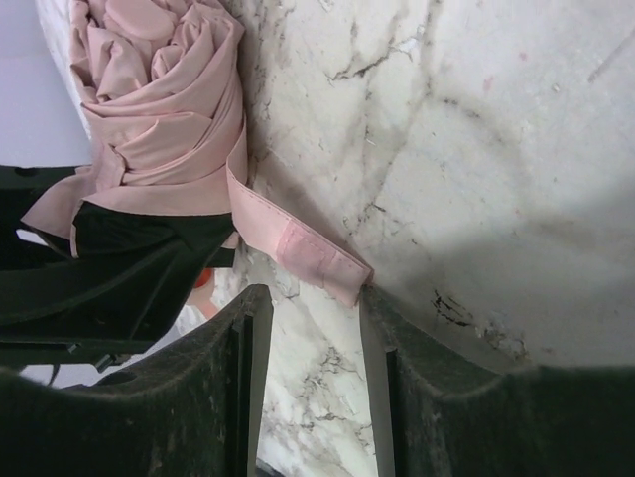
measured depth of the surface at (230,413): 90mm.
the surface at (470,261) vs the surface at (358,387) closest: The surface at (470,261).
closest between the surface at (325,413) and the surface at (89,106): The surface at (89,106).
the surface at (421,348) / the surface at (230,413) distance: 42mm.
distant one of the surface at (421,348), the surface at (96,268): The surface at (96,268).
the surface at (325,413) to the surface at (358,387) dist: 61mm.
